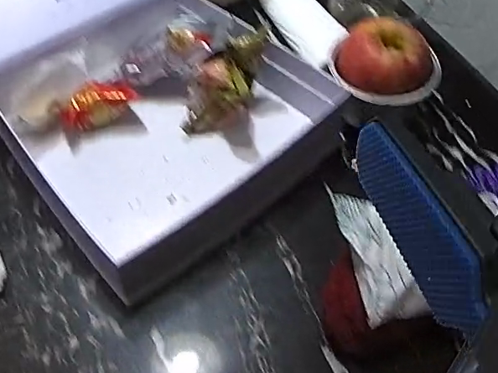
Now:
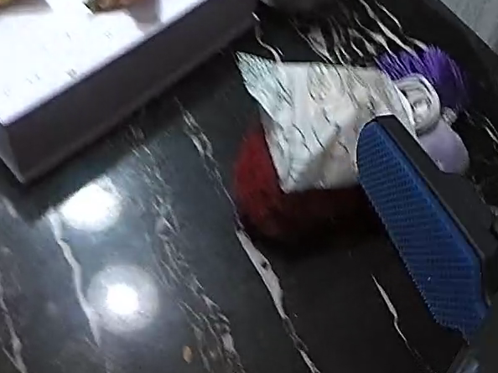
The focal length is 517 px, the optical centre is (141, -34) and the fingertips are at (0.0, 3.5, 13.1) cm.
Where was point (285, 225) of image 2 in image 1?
[366, 345]
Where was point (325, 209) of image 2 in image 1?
[402, 332]
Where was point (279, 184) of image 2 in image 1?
[365, 317]
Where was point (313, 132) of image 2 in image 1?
[398, 274]
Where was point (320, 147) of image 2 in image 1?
[404, 287]
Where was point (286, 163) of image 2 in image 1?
[373, 300]
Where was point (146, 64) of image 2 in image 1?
[243, 196]
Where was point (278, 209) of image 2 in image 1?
[362, 333]
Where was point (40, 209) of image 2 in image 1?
[144, 329]
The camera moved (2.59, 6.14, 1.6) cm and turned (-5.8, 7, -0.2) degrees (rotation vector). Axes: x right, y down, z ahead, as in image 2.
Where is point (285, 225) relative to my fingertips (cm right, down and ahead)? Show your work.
In image 1: (366, 345)
Lens distortion: too large to triangulate
Depth by eye ≈ 23.8 cm
Right of the camera ≈ 7.5 cm
Down from the camera ≈ 13.5 cm
From the fingertips = (right, down, depth) - fingertips = (7.5, 13.5, 23.8) - (0.0, 3.5, 13.1) = (7.5, 10.0, 10.7) cm
Is that point where the fingertips would close? no
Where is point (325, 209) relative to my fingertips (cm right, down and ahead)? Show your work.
In image 1: (402, 332)
Lens distortion: too large to triangulate
Depth by eye ≈ 22.9 cm
Right of the camera ≈ 9.3 cm
Down from the camera ≈ 12.3 cm
From the fingertips = (right, down, depth) - fingertips = (9.3, 12.3, 22.9) - (0.0, 3.5, 13.1) = (9.3, 8.8, 9.8) cm
Is that point where the fingertips would close? no
